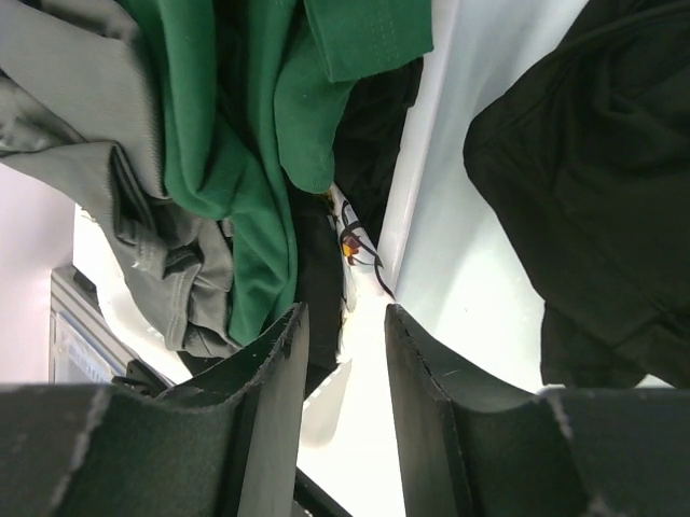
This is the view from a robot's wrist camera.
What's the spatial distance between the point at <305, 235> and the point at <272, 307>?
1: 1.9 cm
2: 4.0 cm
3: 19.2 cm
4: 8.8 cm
2
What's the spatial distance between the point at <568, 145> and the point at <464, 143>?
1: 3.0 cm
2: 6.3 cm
2
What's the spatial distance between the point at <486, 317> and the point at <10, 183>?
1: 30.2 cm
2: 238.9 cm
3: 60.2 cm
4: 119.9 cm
3
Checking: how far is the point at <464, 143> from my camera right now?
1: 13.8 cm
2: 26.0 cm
2
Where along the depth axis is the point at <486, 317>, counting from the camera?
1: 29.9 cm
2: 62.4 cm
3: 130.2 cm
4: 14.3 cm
1
